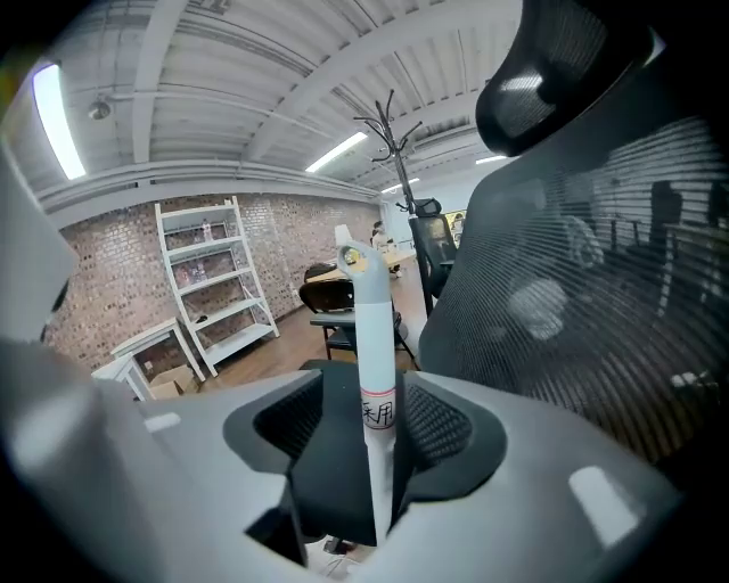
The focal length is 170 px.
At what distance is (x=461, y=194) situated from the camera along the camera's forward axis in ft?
13.572

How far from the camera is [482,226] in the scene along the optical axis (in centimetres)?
25.7

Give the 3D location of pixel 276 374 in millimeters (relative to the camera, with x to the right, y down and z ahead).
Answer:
(-802, 817, 1422)

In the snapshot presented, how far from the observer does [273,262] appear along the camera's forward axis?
2.889 m

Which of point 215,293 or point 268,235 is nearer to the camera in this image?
point 215,293

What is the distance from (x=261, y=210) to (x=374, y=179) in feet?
10.677

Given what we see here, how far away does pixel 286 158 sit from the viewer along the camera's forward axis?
2733 millimetres

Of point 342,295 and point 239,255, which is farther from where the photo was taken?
point 239,255

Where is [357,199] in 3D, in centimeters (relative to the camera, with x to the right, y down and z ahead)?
(-13.1, -272.3, 497.7)

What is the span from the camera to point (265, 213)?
9.093 ft

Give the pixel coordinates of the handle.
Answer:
[375,343]

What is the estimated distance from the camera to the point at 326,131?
7.538ft

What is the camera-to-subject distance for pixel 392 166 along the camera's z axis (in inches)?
156.58

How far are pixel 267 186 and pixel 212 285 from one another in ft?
6.637

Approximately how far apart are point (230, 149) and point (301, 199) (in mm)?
1755

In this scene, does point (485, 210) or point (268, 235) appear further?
point (268, 235)

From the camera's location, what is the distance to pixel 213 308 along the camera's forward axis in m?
2.008

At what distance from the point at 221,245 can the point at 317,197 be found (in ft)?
8.829
